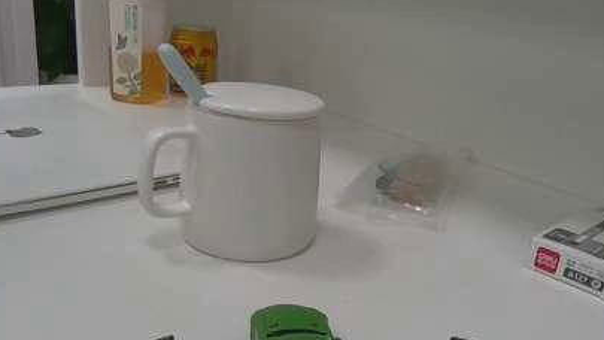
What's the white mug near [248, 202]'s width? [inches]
4.3 in
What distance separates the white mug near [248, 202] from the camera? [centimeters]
34.9 cm
